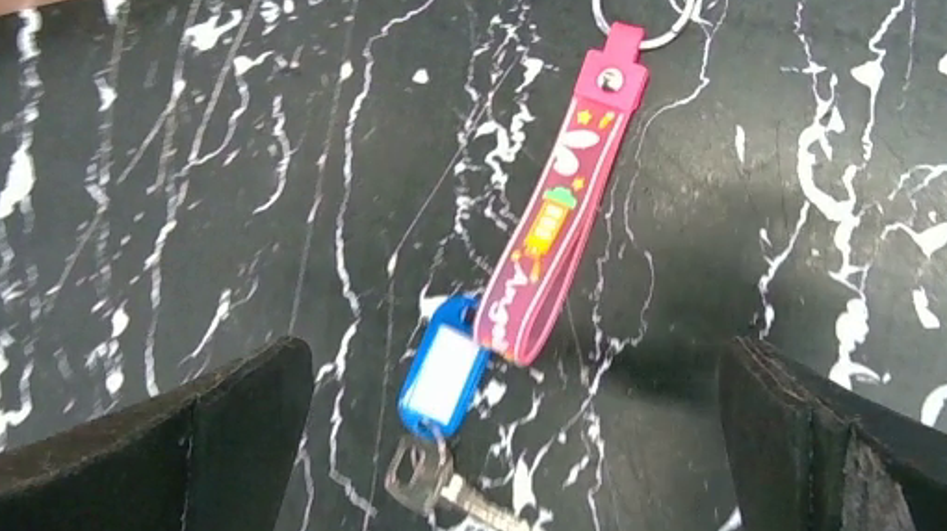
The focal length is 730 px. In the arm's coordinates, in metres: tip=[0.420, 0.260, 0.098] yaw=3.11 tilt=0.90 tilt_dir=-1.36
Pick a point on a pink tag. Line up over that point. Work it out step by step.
Pink tag: pixel (533, 275)
Spot straight below the gripper: (592, 319)
Gap right in the image: about -0.013 m
Gap up in the image: about 0.014 m
Image right, in the arm's axes = (cos(yaw), sin(yaw)) = (cos(3.11), sin(3.11)) = (-1.000, 0.032)
Image up, in the arm's axes = (-sin(yaw), cos(yaw)) = (-0.032, -1.000)
Move = gap right * image right + gap up * image up = -0.013 * (-1.000, 0.032) + 0.014 * (-0.032, -1.000) = (0.013, -0.014) m
Goal = tip + move = (0.420, 0.260) + (0.013, -0.014) = (0.433, 0.246) m
Length of the move = sqrt(0.013^2 + (-0.014)^2) = 0.019 m
Lined up before moving (within 0.02 m)? 0.019 < 0.02, so yes
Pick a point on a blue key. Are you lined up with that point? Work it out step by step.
Blue key: pixel (450, 362)
Spot straight below the gripper: (592, 319)
Gap right in the image: about -0.046 m
Gap up in the image: about -0.014 m
Image right, in the arm's axes = (cos(yaw), sin(yaw)) = (cos(3.11), sin(3.11)) = (-1.000, 0.032)
Image up, in the arm's axes = (-sin(yaw), cos(yaw)) = (-0.032, -1.000)
Move = gap right * image right + gap up * image up = -0.046 * (-1.000, 0.032) + (-0.014) * (-0.032, -1.000) = (0.046, 0.013) m
Goal = tip + move = (0.420, 0.260) + (0.046, 0.013) = (0.466, 0.273) m
Length of the move = sqrt(0.046^2 + 0.013^2) = 0.048 m
Lined up (within 0.02 m)? 0.048 >= 0.02, so no
